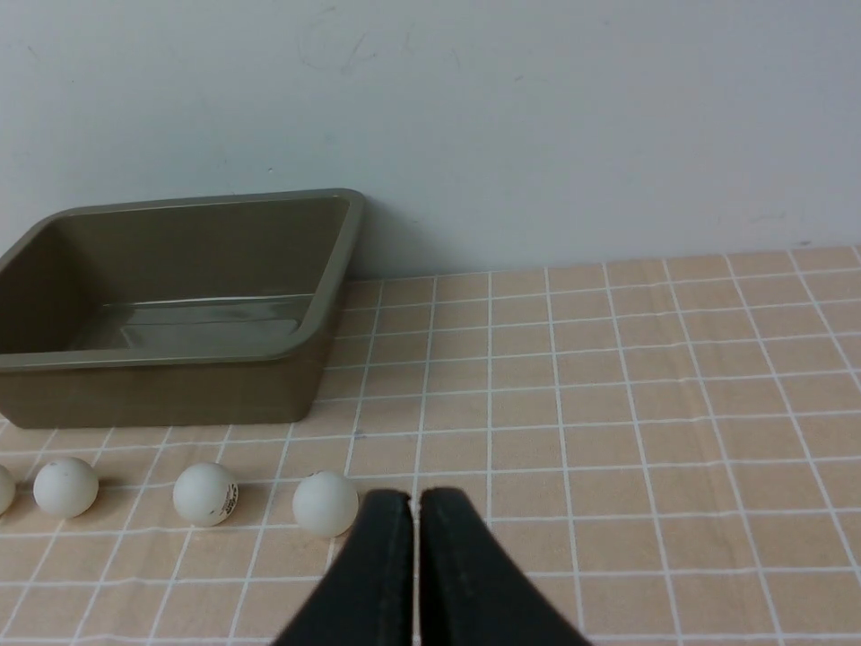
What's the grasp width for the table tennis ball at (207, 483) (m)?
Probably around 0.039 metres.
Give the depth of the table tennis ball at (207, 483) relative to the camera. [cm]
50.5 centimetres, roughly.
